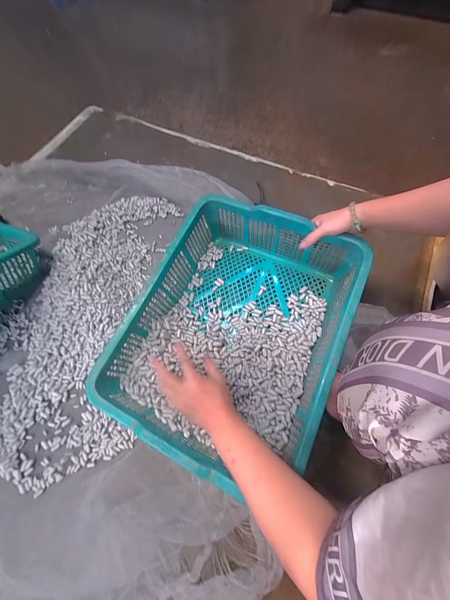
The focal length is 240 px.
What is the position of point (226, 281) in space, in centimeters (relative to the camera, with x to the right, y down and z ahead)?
(0.3, -4.6, 58.0)

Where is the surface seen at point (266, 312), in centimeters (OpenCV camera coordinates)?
(9.4, 2.8, 53.7)

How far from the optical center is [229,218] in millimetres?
556

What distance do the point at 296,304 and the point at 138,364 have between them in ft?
1.18

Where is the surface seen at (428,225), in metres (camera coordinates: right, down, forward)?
(0.288, -0.106, 0.335)

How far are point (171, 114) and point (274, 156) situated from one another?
0.52 meters

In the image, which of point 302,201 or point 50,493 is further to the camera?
point 302,201

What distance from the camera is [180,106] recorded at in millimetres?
1114

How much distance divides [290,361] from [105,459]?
0.41 metres

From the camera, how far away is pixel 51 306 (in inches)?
21.94

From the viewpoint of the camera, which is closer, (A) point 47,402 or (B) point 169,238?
(A) point 47,402

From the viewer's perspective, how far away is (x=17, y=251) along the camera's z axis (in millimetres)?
512

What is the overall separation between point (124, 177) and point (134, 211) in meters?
0.12

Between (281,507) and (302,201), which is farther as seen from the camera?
(302,201)

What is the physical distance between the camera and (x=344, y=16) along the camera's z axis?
1.24 meters

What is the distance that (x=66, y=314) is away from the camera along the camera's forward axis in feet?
1.78

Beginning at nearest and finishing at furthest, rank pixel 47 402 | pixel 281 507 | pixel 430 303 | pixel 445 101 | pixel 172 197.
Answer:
1. pixel 281 507
2. pixel 47 402
3. pixel 430 303
4. pixel 172 197
5. pixel 445 101

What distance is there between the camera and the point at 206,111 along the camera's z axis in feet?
3.55

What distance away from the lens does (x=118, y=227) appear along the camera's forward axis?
2.206 feet

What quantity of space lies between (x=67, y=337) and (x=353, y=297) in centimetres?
60.1

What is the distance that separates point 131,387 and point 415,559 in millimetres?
445

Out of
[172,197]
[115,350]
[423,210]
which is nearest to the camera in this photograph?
[423,210]

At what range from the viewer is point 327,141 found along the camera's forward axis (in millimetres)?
1028
